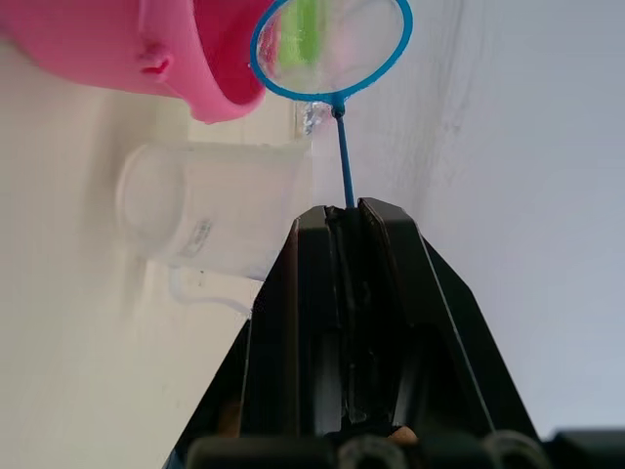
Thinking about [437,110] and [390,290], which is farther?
[437,110]

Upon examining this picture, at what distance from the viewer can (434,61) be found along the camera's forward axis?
2.045 feet

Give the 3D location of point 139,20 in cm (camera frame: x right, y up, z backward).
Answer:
(-5.4, 6.6, -11.8)

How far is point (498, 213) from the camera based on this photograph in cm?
64.3

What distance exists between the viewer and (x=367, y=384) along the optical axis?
67 millimetres

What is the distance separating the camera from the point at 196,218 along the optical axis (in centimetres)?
21.9

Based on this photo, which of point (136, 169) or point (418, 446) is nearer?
point (418, 446)

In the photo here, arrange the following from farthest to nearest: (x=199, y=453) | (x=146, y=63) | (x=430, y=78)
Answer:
(x=430, y=78)
(x=146, y=63)
(x=199, y=453)

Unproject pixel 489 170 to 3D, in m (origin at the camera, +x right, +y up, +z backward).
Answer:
(0.296, 0.102, -0.634)

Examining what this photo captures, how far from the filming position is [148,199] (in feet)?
0.73

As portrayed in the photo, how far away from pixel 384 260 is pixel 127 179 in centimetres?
20.2

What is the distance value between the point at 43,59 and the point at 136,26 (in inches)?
2.32

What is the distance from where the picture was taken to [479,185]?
2.107 feet

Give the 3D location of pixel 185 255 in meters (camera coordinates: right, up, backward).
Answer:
(-0.076, -0.014, -0.229)

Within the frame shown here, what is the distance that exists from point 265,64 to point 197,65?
2.4 centimetres

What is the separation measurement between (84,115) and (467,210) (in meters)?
0.60

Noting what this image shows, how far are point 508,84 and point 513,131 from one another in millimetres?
74

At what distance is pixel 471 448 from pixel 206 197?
0.621 ft

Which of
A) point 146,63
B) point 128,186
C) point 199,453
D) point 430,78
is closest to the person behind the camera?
point 199,453

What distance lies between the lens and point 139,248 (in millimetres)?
231

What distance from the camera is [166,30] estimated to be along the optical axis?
0.396ft

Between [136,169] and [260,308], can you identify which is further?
[136,169]

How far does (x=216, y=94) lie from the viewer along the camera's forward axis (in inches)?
5.86
